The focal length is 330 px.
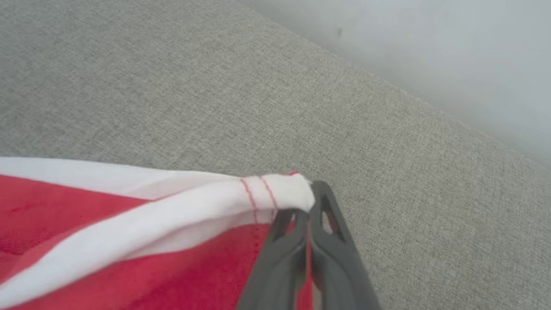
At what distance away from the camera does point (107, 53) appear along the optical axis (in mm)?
207

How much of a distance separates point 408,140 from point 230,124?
0.342 feet

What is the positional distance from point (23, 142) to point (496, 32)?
332mm

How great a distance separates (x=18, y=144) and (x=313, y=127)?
14.4 cm

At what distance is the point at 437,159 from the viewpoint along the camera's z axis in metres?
0.185

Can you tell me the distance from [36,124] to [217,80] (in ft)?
0.302

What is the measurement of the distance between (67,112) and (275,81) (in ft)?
0.361

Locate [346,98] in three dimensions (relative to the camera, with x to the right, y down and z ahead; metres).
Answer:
(0.044, -0.036, 0.205)

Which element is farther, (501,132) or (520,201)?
(501,132)

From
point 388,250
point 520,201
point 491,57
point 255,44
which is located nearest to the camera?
point 388,250

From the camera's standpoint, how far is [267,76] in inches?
8.22

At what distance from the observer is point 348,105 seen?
0.661 feet

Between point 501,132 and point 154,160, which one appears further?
point 501,132

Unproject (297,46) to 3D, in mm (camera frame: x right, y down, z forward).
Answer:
(15, -72, 226)

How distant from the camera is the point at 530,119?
0.291 m

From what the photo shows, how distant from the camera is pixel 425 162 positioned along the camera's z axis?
184 mm

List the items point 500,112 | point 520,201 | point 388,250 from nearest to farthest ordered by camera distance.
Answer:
point 388,250
point 520,201
point 500,112

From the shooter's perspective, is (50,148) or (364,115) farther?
(364,115)

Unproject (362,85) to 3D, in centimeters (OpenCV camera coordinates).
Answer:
(5.6, -4.5, 21.2)

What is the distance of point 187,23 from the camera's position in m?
0.227

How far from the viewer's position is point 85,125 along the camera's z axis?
0.585 ft

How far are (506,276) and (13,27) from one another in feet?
1.005

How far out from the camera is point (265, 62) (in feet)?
0.706
